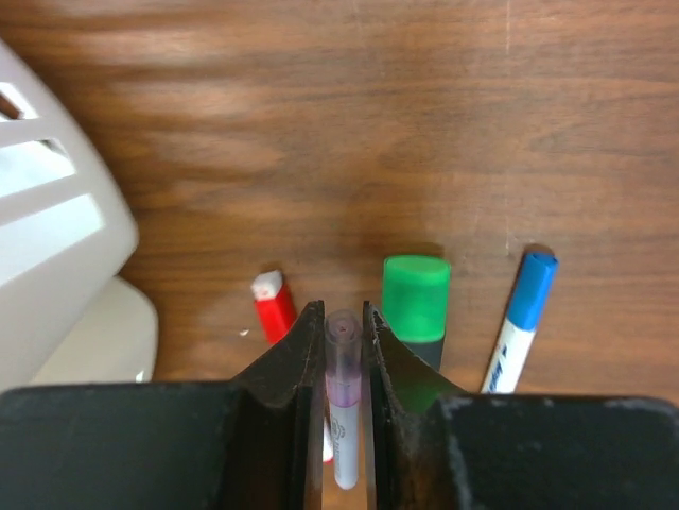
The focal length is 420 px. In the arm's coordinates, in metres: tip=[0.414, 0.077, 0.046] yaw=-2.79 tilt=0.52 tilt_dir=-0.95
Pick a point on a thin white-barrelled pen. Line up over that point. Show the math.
Thin white-barrelled pen: at (344, 367)
Going straight down, the gripper lands at: (356, 272)
Error right in the picture ≈ 0.003 m
Error up in the picture ≈ -0.009 m
Picture right, in the arm's axes = (cos(yaw), sin(yaw)) = (cos(-2.79), sin(-2.79)) = (-0.939, -0.344)
Picture up, in the arm's axes = (-sin(yaw), cos(yaw)) = (0.344, -0.939)
Move = error right × picture right + error up × picture up = 0.003 × (-0.939, -0.344) + (-0.009) × (0.344, -0.939) = (-0.006, 0.007) m
Goal = tip + move = (0.414, 0.077) + (-0.006, 0.007) = (0.408, 0.084) m
Distance to move = √((-0.006)² + 0.007²) = 0.009 m
Already lined up (within 0.02 m)? 0.009 < 0.02, so yes
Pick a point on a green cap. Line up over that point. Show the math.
Green cap: at (415, 298)
Going straight down, the gripper lands at: (356, 272)
Error right in the picture ≈ 0.025 m
Error up in the picture ≈ -0.002 m
Picture right, in the arm's axes = (cos(yaw), sin(yaw)) = (cos(-2.79), sin(-2.79)) = (-0.939, -0.344)
Picture up, in the arm's axes = (-sin(yaw), cos(yaw)) = (0.344, -0.939)
Move = error right × picture right + error up × picture up = 0.025 × (-0.939, -0.344) + (-0.002) × (0.344, -0.939) = (-0.024, -0.007) m
Goal = tip + move = (0.414, 0.077) + (-0.024, -0.007) = (0.390, 0.070) m
Distance to move = √((-0.024)² + (-0.007)²) = 0.025 m
Already lined up (within 0.02 m)? 0.025 ≥ 0.02, so no
